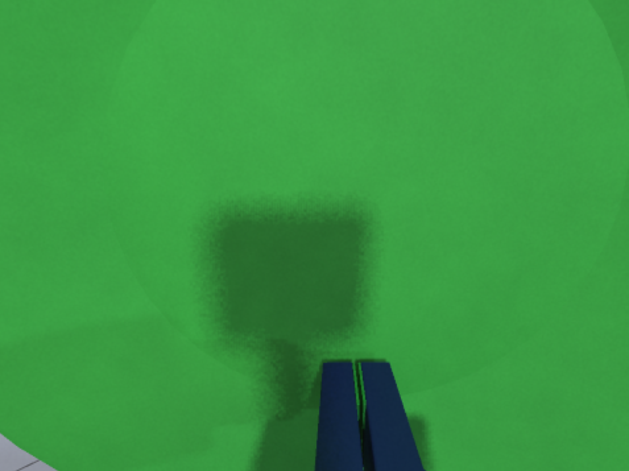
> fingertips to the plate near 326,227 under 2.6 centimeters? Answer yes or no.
no
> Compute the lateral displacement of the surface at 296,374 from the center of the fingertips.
0.02 meters left
